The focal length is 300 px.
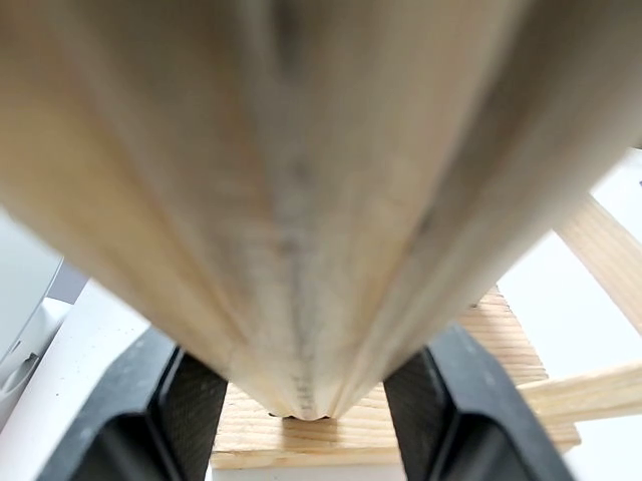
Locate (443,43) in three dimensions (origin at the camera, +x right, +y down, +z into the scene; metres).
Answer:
(0.013, -0.021, 0.030)

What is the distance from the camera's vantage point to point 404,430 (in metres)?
0.071

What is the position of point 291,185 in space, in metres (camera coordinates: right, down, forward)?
(-0.003, -0.009, 0.039)

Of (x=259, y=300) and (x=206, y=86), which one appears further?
(x=259, y=300)

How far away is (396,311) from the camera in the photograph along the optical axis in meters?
0.056

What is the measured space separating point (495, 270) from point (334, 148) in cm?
3.5

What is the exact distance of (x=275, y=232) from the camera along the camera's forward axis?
0.146 feet

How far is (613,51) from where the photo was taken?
31 millimetres

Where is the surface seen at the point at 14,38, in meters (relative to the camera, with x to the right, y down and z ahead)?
(-0.030, -0.022, 0.029)

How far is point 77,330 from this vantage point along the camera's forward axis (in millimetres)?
212

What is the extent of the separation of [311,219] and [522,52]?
1.13 inches

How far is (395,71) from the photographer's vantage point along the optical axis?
0.104 feet

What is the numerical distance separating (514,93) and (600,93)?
1.1cm

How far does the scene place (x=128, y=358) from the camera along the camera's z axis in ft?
0.210

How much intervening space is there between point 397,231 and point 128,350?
0.061 m

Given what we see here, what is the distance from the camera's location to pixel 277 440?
0.497 feet

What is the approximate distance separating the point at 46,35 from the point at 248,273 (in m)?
0.036

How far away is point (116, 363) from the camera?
0.063 metres

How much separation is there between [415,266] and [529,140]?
0.070 feet

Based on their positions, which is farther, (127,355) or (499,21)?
(127,355)

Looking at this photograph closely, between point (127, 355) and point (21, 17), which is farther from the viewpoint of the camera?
point (127, 355)
